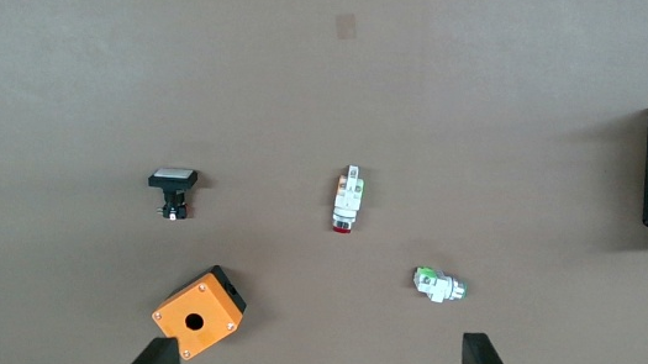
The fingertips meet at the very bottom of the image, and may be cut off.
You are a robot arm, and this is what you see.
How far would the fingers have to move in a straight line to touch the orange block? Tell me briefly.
About 445 mm from the orange block.
